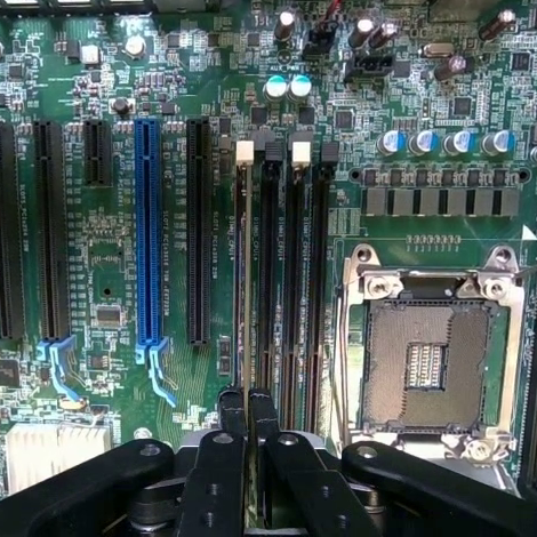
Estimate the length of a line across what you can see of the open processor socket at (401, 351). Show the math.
Physical span ≈ 7.7 cm
Opposite edges: (335, 347), (518, 359)
Span in pixels = √((518 − 335)² + (359 − 347)²) = 183 px
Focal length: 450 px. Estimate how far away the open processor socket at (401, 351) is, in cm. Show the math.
Depth = focal length × physical span ÷ span in pixels = 450 × 7.7 ÷ 183 = 18.9 cm
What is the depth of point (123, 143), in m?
0.184
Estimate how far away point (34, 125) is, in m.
0.176
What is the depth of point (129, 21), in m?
0.178
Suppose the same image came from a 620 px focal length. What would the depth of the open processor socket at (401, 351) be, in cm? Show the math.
Depth = focal length × physical span ÷ span in pixels = 620 × 7.7 ÷ 183 = 26.1 cm
